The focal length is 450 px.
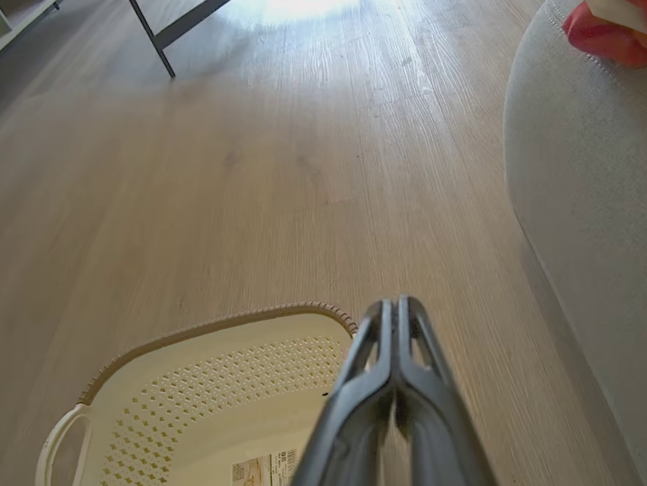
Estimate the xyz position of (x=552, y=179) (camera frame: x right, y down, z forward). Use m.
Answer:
(0.203, -0.056, 0.373)

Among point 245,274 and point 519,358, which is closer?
point 519,358

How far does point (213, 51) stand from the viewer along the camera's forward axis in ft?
4.801

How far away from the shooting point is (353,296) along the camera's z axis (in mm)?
658

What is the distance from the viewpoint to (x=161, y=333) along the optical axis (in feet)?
2.383

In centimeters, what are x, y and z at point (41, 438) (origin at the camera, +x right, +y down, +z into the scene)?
(-38.4, 26.8, 66.5)

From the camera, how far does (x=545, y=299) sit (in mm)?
554

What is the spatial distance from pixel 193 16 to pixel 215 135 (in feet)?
1.812

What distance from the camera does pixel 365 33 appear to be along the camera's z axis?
1262 millimetres

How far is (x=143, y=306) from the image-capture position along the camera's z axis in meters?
0.779

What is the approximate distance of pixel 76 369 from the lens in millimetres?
734

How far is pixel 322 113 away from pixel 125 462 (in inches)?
30.35

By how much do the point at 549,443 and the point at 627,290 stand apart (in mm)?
248

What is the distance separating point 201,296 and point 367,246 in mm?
277

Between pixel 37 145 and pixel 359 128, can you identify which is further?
pixel 37 145

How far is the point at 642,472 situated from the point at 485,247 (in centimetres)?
37.7

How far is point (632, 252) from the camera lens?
26.8cm

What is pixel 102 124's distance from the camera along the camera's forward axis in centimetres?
131.4

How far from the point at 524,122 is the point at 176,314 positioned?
1.918 feet

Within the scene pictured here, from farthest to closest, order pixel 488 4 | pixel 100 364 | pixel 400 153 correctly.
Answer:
pixel 488 4 → pixel 400 153 → pixel 100 364

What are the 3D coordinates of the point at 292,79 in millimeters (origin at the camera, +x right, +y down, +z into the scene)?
(-77, -422, 1181)

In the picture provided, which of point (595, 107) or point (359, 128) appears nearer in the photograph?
point (595, 107)

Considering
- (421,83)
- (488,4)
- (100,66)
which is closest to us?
(421,83)
